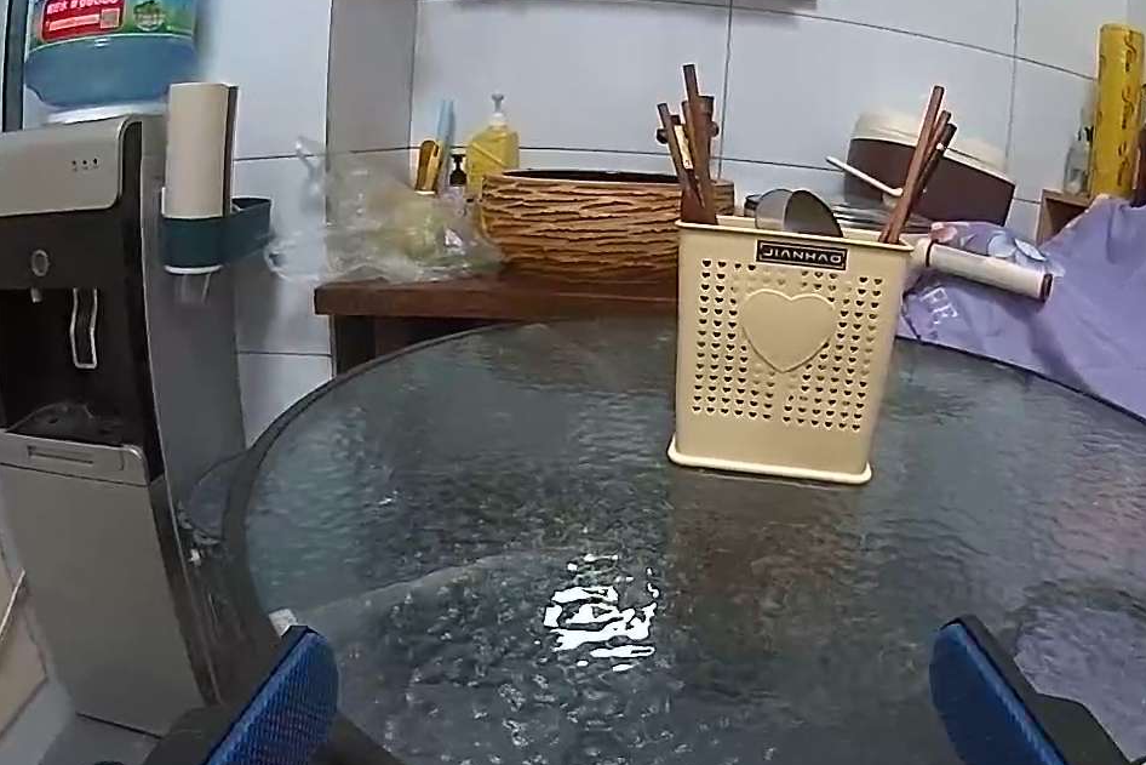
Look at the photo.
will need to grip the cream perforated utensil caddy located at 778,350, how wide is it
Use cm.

Around 13.1cm

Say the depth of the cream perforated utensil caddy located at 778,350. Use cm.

Around 44.4cm

